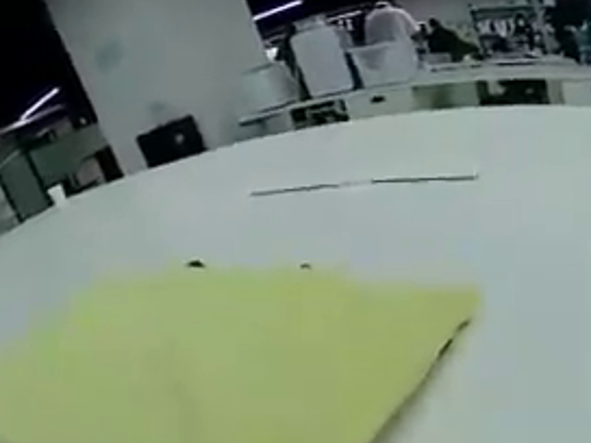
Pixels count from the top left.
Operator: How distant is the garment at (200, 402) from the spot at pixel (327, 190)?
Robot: Close to 38.8 cm.
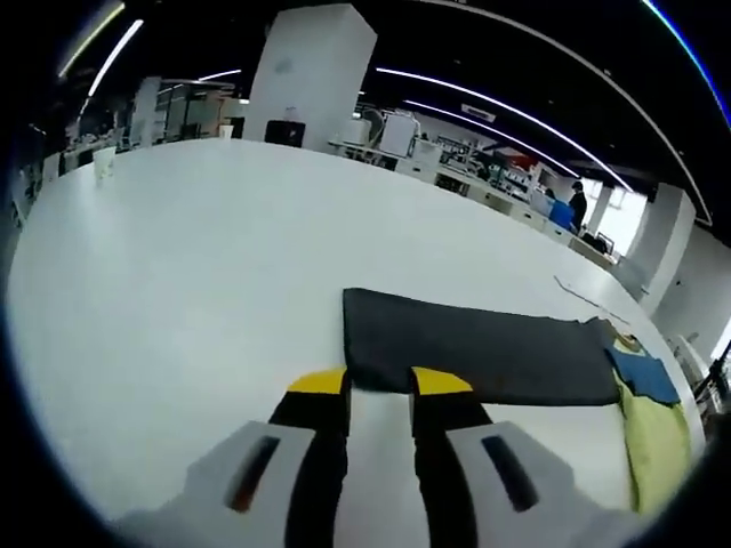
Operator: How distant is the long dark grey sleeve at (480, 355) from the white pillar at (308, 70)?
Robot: Close to 280.6 cm.
